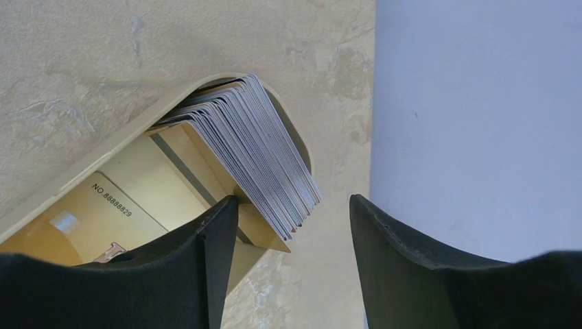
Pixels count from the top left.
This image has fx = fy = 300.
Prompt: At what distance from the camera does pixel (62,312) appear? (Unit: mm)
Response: The depth is 42 mm.

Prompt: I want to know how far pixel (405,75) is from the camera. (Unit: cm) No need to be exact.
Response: 28 cm.

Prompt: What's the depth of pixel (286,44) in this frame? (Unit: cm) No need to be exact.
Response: It's about 22 cm away.

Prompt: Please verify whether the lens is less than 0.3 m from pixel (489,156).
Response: yes

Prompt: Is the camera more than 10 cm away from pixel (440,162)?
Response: yes

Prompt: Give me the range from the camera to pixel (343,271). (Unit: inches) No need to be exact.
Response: Roughly 12 in from the viewpoint.

